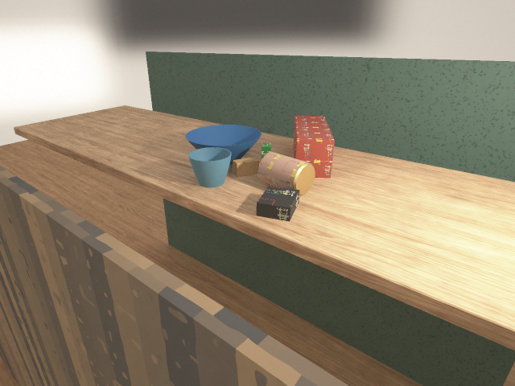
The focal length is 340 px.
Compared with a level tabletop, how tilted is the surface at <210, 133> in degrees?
51 deg
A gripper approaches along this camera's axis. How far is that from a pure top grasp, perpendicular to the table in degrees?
64 deg
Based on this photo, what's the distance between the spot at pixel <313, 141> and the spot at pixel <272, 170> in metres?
0.133 m
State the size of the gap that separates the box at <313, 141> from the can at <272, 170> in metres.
0.031 m
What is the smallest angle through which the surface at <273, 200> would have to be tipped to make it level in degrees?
1 deg
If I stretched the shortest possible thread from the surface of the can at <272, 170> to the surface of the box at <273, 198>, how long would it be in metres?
0.007 m
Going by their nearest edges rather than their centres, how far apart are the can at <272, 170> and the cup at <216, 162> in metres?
0.067 m
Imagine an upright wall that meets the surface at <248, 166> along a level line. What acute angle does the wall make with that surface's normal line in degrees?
89 deg
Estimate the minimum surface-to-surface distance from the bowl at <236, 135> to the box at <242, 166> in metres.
0.025 m
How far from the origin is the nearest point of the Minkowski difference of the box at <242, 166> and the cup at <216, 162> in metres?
0.024 m
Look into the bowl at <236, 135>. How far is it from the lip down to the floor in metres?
0.066 m
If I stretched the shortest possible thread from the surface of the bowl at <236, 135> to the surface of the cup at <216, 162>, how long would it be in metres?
0.006 m
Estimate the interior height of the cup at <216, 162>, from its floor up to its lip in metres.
0.064 m
